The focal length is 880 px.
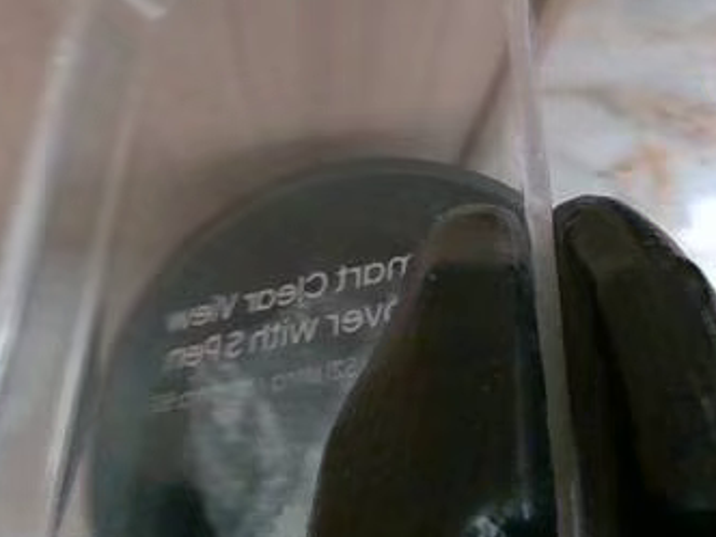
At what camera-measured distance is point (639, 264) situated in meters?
0.072

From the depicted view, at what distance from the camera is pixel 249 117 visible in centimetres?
45.3

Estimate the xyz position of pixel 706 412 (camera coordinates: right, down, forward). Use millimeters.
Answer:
(24, 10, 60)

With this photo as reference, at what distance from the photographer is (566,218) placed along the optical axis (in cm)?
8.5

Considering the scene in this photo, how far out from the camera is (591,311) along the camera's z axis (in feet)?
0.238

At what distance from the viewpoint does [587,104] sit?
80.1 centimetres

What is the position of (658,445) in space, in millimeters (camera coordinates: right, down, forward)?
(21, 12, 60)

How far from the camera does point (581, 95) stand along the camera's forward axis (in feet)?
2.632

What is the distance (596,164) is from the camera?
788 millimetres

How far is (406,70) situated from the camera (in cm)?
43.0

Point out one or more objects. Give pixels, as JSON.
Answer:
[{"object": "clear plastic package", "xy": [266, 83]}]
